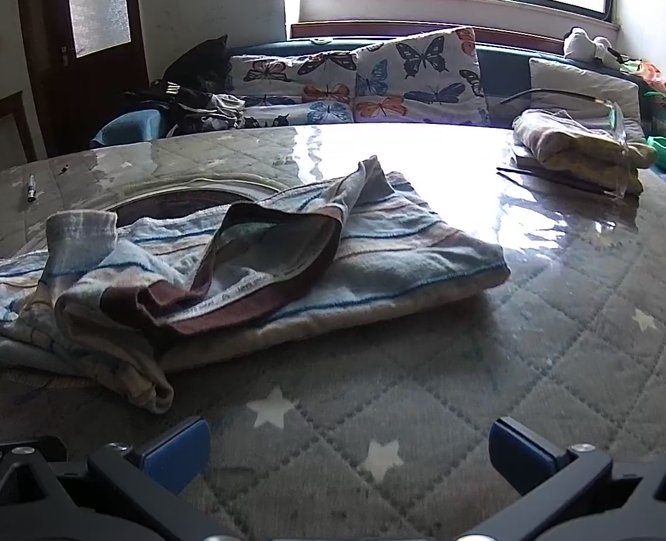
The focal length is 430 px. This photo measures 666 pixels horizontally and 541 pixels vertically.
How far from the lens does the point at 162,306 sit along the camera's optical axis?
0.624ft

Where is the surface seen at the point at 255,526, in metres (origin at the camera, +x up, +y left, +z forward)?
(-0.101, 0.032, 0.149)

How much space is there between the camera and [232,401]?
20.4 cm

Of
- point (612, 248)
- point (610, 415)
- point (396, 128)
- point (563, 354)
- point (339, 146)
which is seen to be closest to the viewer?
point (610, 415)

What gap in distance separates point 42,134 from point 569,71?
3.087m

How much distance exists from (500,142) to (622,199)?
0.199 meters

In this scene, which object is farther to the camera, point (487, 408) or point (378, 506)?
point (487, 408)

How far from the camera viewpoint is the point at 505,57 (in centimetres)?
176.4

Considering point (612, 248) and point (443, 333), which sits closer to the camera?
point (443, 333)

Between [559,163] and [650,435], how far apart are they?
0.349 metres

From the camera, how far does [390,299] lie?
0.783 feet

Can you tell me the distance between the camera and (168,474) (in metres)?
0.096

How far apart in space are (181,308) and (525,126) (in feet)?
1.586

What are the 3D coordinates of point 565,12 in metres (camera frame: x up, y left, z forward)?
(1.757, -1.483, 2.157)

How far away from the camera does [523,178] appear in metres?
0.431

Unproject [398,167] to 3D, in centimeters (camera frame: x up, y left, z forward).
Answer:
(11.3, -7.0, 45.7)

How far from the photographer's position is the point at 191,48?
197.5 cm

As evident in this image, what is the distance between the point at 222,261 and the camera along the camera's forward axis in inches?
10.60

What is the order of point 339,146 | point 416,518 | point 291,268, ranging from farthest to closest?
point 339,146
point 291,268
point 416,518

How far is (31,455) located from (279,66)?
200.7 centimetres

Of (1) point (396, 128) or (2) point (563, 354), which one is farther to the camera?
(1) point (396, 128)

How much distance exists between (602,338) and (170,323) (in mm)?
244

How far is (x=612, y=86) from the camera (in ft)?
5.342
